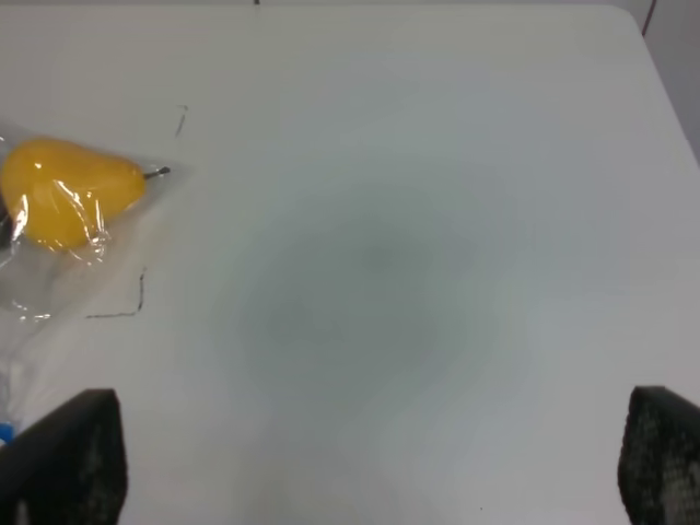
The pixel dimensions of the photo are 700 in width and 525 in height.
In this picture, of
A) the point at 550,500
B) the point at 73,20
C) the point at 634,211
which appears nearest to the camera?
the point at 550,500

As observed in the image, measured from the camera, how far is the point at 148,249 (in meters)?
0.478

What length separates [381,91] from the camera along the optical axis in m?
0.572

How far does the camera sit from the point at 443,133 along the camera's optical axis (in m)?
0.537

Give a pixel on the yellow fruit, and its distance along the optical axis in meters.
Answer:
(66, 191), 0.439 meters

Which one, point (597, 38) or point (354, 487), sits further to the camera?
point (597, 38)

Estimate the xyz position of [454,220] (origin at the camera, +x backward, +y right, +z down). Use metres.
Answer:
(-0.482, 0.078, -0.034)

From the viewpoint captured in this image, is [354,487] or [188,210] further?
[188,210]

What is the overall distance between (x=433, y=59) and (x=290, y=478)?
39.5 centimetres

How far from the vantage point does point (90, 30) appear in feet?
2.108

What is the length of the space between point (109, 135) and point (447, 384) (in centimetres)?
34.6

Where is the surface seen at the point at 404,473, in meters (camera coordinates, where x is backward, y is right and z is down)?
(-0.370, 0.032, 0.116)

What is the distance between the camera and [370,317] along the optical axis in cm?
43.4

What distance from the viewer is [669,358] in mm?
409

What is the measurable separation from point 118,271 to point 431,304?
0.722ft

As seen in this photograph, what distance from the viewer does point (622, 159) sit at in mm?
515

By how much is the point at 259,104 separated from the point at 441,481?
351mm

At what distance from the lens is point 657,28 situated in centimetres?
64.9
